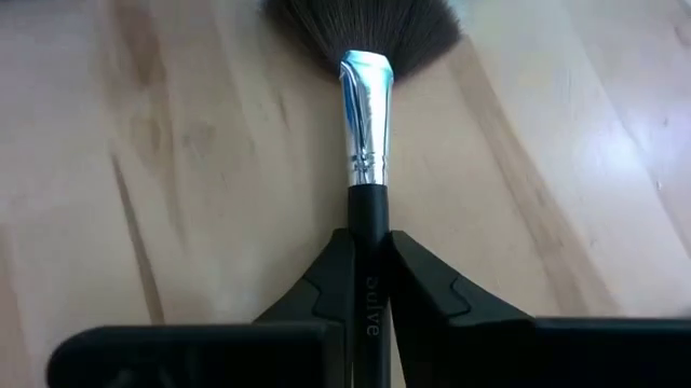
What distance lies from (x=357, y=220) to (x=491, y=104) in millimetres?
62

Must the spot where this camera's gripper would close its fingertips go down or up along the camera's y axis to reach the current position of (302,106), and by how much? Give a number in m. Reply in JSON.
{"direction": "up", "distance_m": 0.045}

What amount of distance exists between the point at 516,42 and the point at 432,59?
0.04 metres

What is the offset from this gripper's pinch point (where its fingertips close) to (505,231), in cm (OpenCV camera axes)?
(4.1, -0.6, 0.2)

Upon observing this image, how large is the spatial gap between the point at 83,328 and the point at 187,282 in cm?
2.9

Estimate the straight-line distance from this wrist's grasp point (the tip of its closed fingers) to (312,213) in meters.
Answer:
0.02

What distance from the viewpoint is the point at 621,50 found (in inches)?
5.01

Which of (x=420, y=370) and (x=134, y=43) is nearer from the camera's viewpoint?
(x=420, y=370)

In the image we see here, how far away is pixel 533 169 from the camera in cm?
11.5

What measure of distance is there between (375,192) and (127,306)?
0.07 metres

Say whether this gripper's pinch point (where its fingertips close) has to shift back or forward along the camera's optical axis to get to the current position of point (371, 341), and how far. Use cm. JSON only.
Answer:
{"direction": "back", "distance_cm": 1.8}

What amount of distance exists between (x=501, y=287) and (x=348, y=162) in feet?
0.20

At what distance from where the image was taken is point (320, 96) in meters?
0.11

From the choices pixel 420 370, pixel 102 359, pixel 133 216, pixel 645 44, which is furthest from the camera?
pixel 645 44

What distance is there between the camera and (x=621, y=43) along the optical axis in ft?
0.42

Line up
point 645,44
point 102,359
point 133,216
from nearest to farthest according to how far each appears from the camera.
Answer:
1. point 102,359
2. point 133,216
3. point 645,44

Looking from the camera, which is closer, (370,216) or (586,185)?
(370,216)

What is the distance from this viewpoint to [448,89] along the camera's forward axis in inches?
4.48

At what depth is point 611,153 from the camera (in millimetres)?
120

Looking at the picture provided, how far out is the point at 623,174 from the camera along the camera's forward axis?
0.389 feet

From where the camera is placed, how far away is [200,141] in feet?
0.34

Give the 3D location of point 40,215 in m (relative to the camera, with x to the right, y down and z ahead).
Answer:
(-0.085, 0.006, 0.097)

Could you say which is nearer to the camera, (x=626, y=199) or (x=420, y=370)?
(x=420, y=370)

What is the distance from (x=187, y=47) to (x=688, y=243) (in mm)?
176

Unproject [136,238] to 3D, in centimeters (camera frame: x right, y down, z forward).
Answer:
(-5.9, 1.3, 9.9)

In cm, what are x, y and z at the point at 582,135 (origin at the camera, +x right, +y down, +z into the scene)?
(8.2, -2.0, 12.0)

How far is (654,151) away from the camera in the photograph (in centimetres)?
12.2
